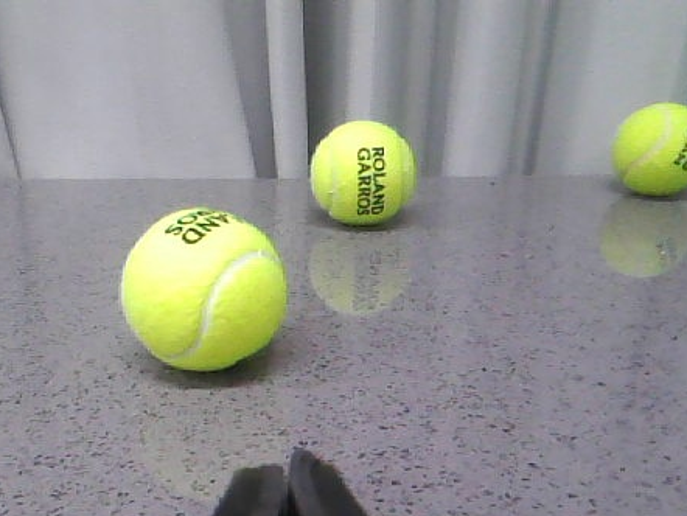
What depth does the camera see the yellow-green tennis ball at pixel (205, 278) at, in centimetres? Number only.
29.2
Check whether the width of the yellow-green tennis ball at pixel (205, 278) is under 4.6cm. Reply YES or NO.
NO
